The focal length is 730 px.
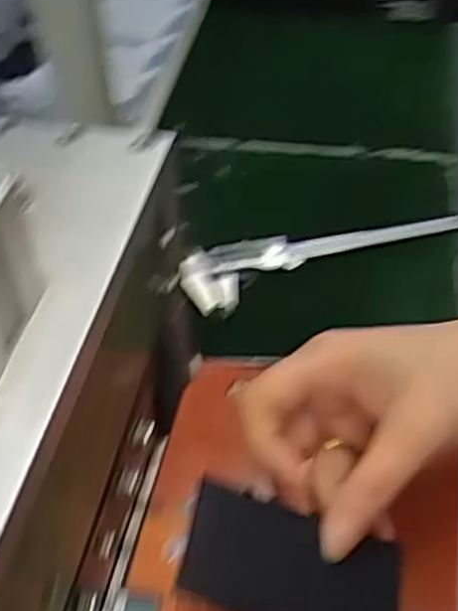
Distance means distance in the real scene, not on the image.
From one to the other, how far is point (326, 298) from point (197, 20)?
1.620 feet

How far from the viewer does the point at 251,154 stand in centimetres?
72.4

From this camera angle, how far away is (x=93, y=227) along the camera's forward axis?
0.26 meters

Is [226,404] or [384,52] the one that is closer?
[226,404]

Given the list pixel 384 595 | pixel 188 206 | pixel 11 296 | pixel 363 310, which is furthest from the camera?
pixel 188 206

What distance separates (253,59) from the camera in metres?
0.95

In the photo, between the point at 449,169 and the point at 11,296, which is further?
the point at 449,169

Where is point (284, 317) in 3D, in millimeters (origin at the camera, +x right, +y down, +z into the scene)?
(45, 10, 593)

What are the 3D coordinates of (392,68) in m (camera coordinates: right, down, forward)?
(0.201, -0.288, 0.951)

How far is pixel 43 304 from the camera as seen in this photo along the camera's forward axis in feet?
0.74

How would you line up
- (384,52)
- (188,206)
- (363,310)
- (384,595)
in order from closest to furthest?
1. (384,595)
2. (363,310)
3. (188,206)
4. (384,52)

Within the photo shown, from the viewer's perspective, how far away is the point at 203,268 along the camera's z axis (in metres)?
0.60

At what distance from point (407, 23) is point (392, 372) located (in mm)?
787

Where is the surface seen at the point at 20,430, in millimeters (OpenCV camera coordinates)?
(-57, 34, 195)

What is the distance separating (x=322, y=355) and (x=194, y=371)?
11.3 centimetres

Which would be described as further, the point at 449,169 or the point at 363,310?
the point at 449,169

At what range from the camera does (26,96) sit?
75.7 centimetres

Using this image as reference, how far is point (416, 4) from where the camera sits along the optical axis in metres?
0.95

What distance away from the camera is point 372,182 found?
0.72m

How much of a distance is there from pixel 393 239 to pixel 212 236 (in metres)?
0.18

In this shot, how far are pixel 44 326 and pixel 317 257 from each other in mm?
419

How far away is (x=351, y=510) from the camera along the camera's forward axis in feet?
0.86

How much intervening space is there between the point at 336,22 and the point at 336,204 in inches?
13.66
